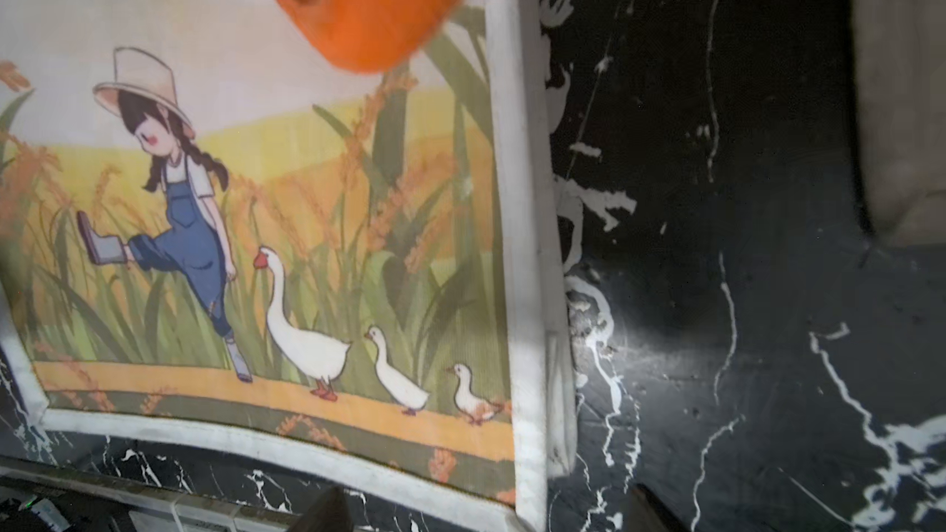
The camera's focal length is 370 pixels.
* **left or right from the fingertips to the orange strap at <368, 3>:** left
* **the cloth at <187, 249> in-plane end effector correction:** 5.5 inches to the left and 1.1 inches up
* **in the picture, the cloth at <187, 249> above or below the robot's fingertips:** above
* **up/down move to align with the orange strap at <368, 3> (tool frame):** 4.3 inches up
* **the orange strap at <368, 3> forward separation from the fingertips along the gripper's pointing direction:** 2.7 inches
